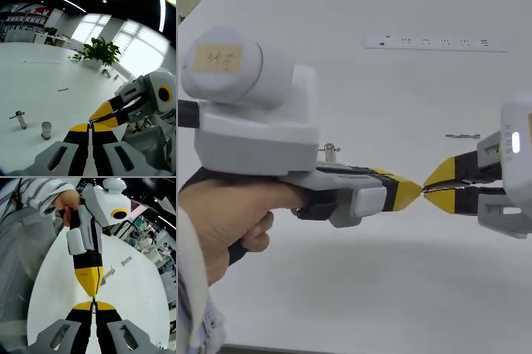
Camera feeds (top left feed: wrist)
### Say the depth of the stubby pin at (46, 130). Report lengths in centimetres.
10.7 cm

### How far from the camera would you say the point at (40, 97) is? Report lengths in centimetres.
22.8 cm

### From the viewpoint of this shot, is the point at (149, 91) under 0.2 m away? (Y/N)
Y

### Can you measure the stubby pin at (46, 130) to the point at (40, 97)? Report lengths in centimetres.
15.5 cm

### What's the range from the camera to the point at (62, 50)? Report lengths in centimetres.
89.4 cm

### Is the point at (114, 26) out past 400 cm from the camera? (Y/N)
N

